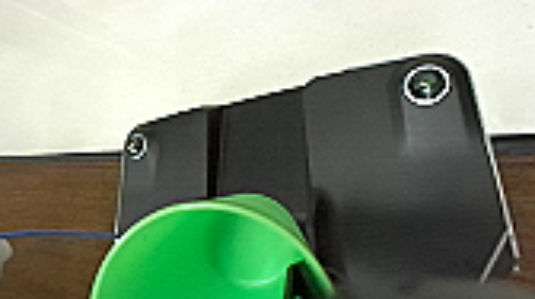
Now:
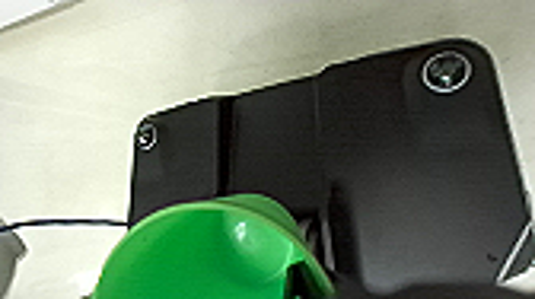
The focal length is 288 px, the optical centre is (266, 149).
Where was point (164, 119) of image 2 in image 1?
[154, 128]
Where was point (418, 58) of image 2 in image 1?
[400, 71]
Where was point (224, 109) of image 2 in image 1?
[213, 119]
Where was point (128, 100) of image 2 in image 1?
[119, 108]
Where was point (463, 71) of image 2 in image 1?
[442, 84]
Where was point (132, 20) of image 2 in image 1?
[124, 29]
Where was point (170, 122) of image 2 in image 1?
[160, 131]
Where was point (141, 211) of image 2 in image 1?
[129, 219]
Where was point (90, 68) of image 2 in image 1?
[81, 75]
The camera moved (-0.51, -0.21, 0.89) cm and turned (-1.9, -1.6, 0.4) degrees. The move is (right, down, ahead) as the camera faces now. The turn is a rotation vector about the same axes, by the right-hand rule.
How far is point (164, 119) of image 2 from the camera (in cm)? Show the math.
In image 1: (154, 128)
Lens distortion: small
With the camera's turn undone = (154, 128) rotated by (1.9, 1.6, -0.4) degrees = (163, 119)
Shift in x = 163 - 164 = -1 px, too small to triangulate
Depth ≈ 60.3 cm
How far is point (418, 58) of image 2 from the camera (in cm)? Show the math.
In image 1: (400, 71)
Lens distortion: small
With the camera's turn undone = (400, 71) rotated by (1.9, 1.6, -0.4) degrees = (411, 59)
Shift in x = 411 - 418 = -7 px, too small to triangulate
Depth ≈ 39.2 cm
